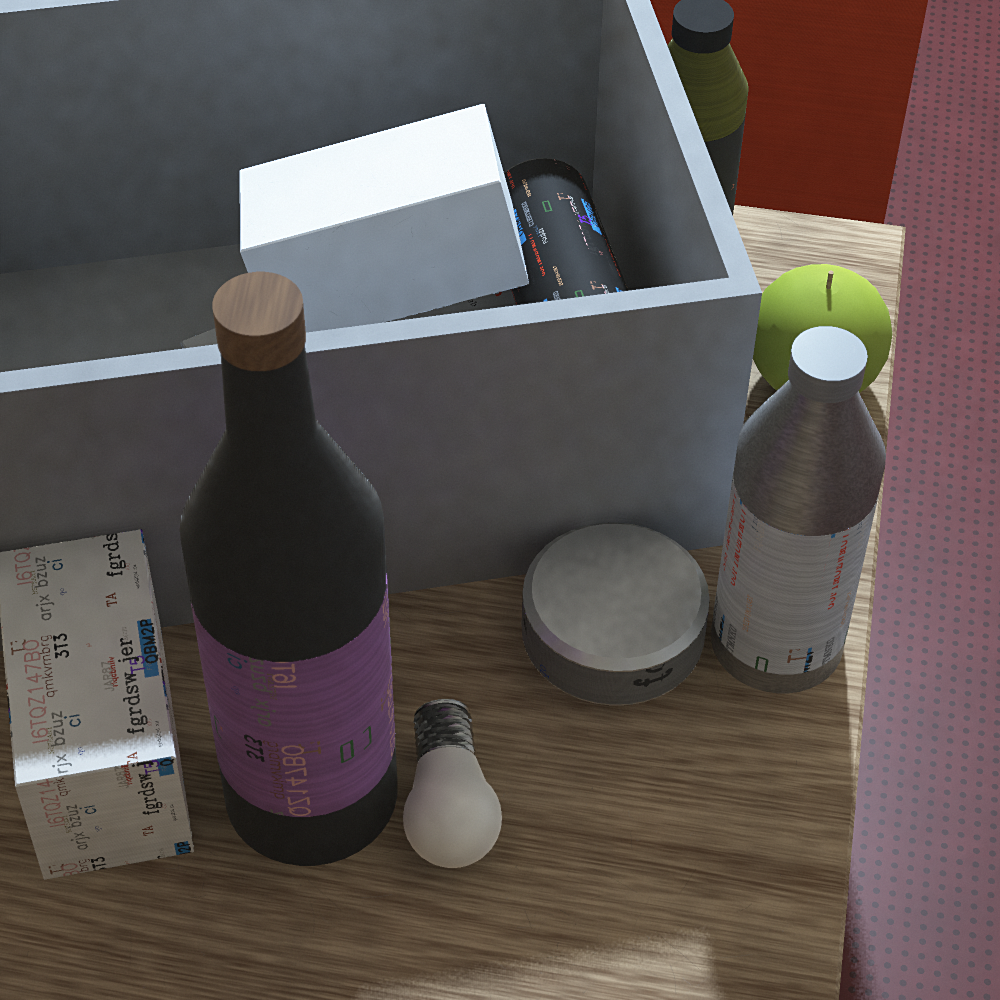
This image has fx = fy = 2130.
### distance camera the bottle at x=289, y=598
76.8 centimeters from the camera.

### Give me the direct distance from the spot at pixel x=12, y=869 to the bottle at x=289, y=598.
Just about 22.9 centimeters.

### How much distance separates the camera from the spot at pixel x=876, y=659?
Looks like 201.1 centimeters.

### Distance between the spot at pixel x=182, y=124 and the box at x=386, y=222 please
Roughly 18.0 centimeters.

